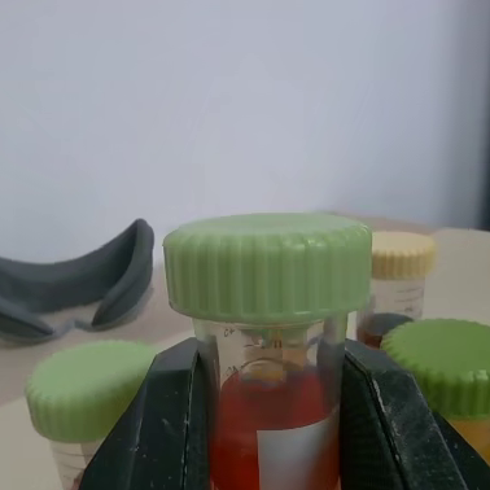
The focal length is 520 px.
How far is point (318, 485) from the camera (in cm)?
8.4
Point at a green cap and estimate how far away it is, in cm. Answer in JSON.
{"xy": [256, 268], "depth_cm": 6.9}
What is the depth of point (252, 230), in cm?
7.5
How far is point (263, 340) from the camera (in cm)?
7.5
